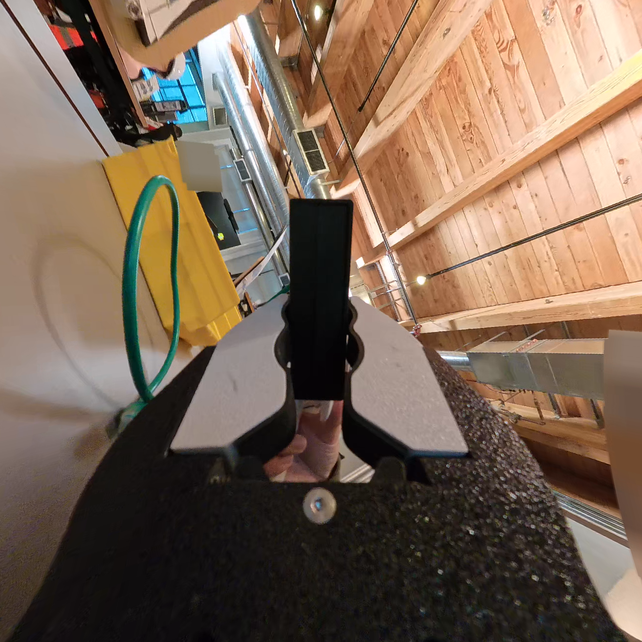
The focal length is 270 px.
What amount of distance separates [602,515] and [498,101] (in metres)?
3.580

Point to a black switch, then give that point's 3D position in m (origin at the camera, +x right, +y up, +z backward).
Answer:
(319, 295), at (0.000, 0.010, -0.108)

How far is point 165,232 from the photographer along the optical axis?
37.4 cm

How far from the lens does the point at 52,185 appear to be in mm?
197

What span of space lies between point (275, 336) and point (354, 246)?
16.405ft

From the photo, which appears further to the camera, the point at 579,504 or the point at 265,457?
the point at 579,504

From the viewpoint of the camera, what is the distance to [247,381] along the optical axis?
0.260 ft

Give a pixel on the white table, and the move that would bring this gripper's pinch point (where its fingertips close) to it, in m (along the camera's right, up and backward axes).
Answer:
(52, 330), offset (-0.131, -0.015, 0.011)

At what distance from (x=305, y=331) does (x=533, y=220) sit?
304.1 centimetres

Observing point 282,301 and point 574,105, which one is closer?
point 282,301

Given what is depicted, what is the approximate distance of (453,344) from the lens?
3780 mm

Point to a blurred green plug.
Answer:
(121, 417)

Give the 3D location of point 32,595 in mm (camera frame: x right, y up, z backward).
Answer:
(-83, -79, -77)

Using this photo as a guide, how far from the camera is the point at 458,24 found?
7.080ft

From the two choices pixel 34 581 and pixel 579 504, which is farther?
pixel 579 504

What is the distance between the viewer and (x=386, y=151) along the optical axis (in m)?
3.572

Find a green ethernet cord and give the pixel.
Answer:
(139, 278)

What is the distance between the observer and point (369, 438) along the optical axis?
69 mm

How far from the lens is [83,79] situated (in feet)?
6.614

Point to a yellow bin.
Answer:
(183, 250)

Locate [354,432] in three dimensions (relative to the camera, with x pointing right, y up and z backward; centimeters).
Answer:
(0.9, -3.0, -7.2)

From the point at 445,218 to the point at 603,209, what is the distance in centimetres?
134.0
